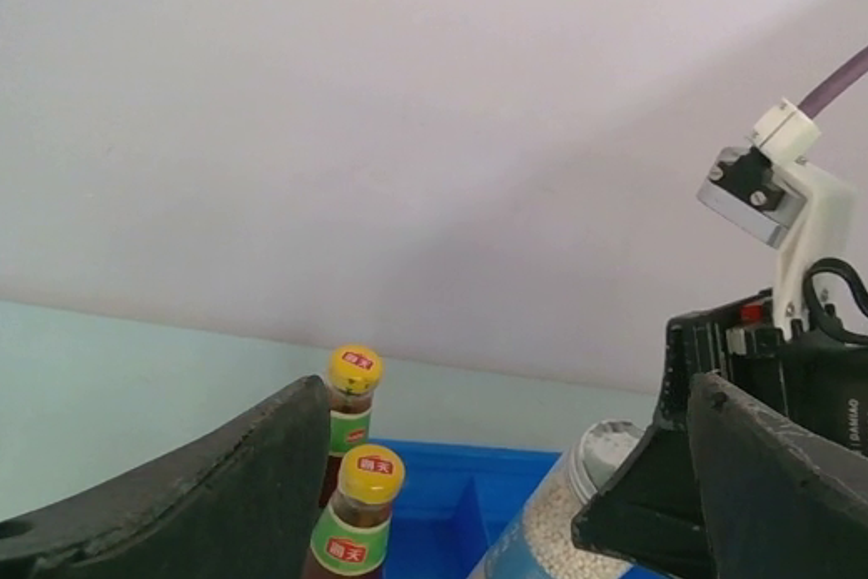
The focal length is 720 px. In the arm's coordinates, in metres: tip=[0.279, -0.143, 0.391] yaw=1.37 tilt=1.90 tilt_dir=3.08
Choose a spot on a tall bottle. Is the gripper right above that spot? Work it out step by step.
Tall bottle: pixel (343, 563)
Where the gripper would land: below the picture
Error right in the picture ~ -0.006 m
Error up in the picture ~ 0.143 m
Picture right, in the arm's axes = (cos(yaw), sin(yaw)) = (cos(1.37), sin(1.37)) = (0.199, 0.980)
Picture up, in the arm's axes = (-sin(yaw), cos(yaw)) = (-0.980, 0.199)
Move = error right * picture right + error up * picture up = -0.006 * (0.199, 0.980) + 0.143 * (-0.980, 0.199) = (-0.141, 0.023) m
Goal = tip + move = (0.279, -0.143) + (-0.141, 0.023) = (0.138, -0.120) m
Length of the move = sqrt((-0.141)**2 + 0.023**2) = 0.143 m
Lined up (within 0.02 m)? 0.143 >= 0.02, so no
